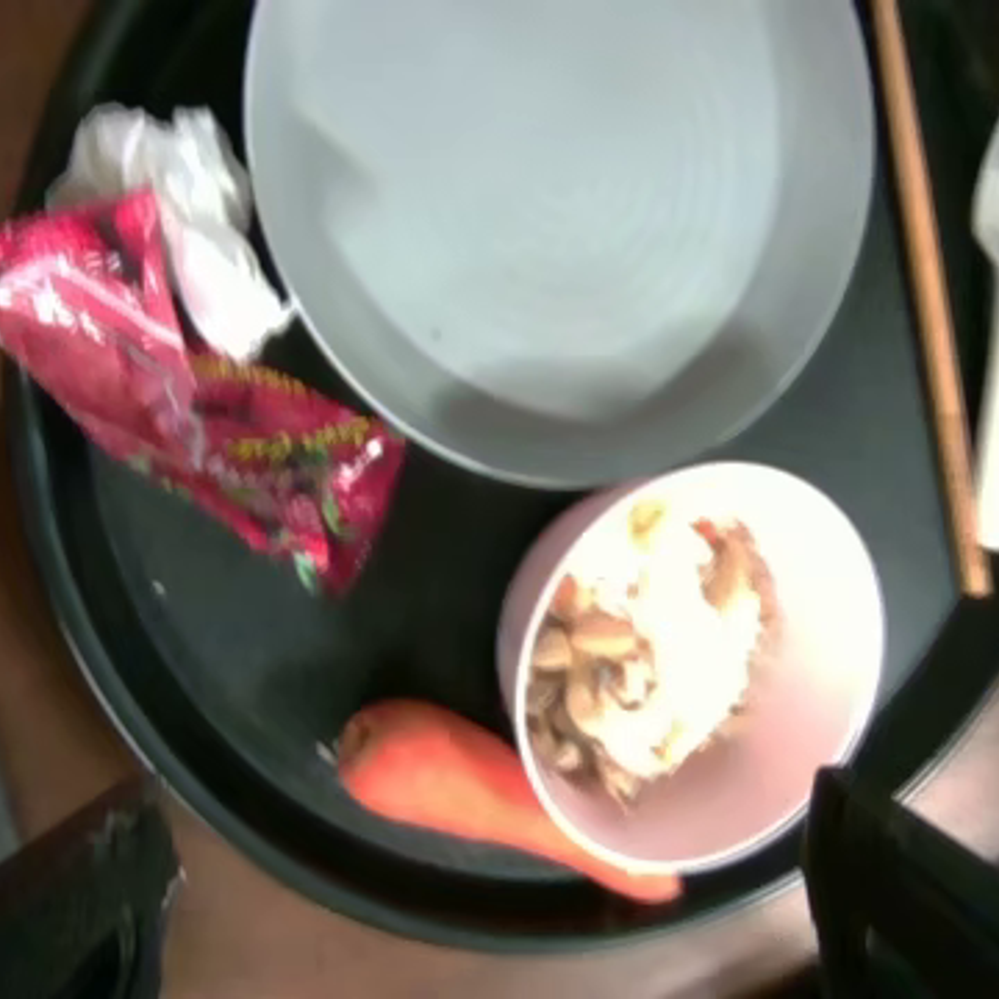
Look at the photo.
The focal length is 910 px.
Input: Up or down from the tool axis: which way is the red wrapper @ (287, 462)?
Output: To aim directly at the red wrapper @ (287, 462), the end effector must shift, in its own frame, down.
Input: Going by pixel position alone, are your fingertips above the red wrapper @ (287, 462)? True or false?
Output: False.
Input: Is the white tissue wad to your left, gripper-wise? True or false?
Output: true
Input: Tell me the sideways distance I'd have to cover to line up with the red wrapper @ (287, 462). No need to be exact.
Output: The left/right gap between the gripper fingers and the red wrapper measures 0.05 meters left.
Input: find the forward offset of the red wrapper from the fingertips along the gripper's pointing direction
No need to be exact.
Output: In the gripper's forward direction, the gap from the tips to the red wrapper measures 0.14 meters.
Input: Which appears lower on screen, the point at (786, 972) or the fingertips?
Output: The point at (786, 972) is lower in the picture.
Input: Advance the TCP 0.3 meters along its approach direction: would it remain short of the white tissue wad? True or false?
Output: false
